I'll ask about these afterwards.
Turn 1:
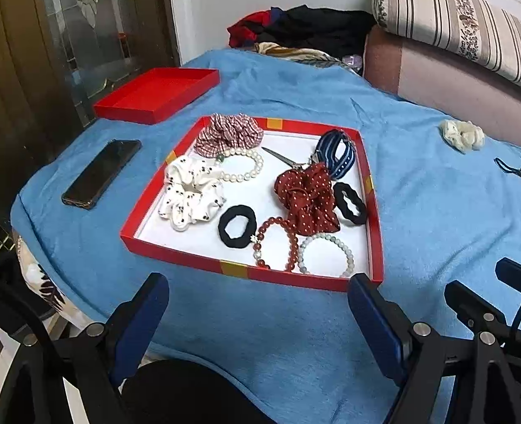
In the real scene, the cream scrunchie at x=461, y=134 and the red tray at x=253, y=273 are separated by 51 centimetres, point to point.
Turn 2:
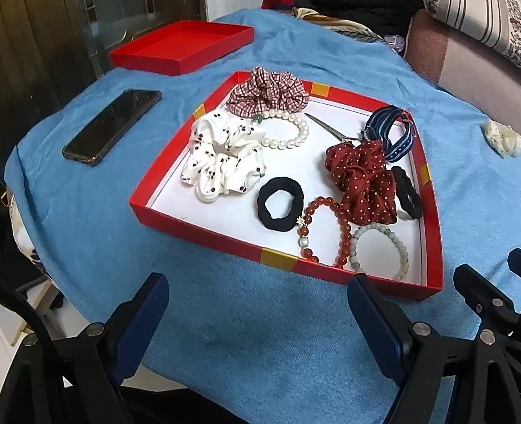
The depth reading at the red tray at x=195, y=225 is 18 centimetres.
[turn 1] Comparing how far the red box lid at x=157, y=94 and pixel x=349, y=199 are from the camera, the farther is the red box lid at x=157, y=94.
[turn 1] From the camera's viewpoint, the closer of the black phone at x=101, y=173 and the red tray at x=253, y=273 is the red tray.
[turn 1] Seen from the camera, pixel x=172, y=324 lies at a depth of 21 centimetres.
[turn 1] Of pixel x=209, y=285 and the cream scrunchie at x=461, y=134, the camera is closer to pixel x=209, y=285.
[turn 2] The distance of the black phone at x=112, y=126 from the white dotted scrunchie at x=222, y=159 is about 19 centimetres.
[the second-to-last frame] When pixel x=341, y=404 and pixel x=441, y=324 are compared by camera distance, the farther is pixel x=441, y=324.
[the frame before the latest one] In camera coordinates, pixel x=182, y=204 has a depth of 26 centimetres.
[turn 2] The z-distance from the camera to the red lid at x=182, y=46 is 46 centimetres.
